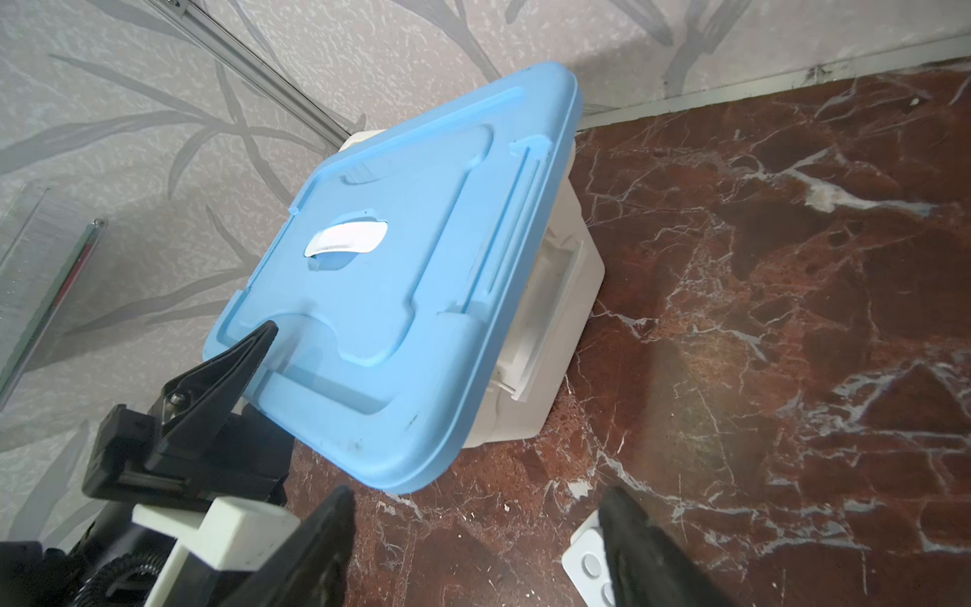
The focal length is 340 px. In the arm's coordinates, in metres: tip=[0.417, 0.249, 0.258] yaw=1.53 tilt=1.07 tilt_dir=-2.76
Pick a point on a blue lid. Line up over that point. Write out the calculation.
Blue lid: at (392, 319)
Going straight down, the gripper lands at: (657, 490)
Error right in the image ≈ -0.070 m
Error up in the image ≈ 0.080 m
Image right, in the arm's axes = (cos(yaw), sin(yaw)) = (cos(1.53), sin(1.53)) = (0.041, 0.999)
Image up, in the arm's axes = (-sin(yaw), cos(yaw)) = (-0.999, 0.041)
Move = error right * image right + error up * image up = -0.070 * (0.041, 0.999) + 0.080 * (-0.999, 0.041) = (-0.083, -0.067) m
Target = tip + move = (0.417, 0.249) + (-0.083, -0.067) = (0.334, 0.182) m
Length of the move = sqrt((-0.083)^2 + (-0.067)^2) = 0.107 m
Lined up before moving (within 0.02 m)? 0.107 >= 0.02, so no
